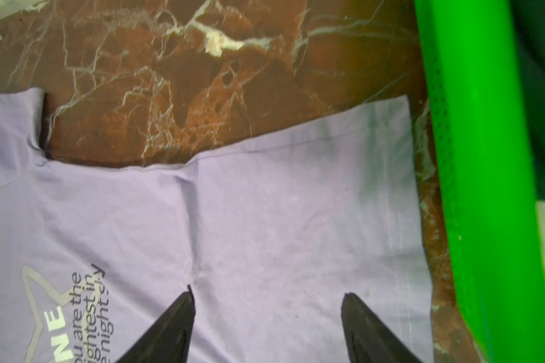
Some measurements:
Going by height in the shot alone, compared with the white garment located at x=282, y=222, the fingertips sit lower.
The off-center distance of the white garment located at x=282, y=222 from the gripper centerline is 0.015 m to the right.
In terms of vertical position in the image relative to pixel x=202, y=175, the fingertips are further down.
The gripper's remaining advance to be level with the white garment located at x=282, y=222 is 0.081 m.
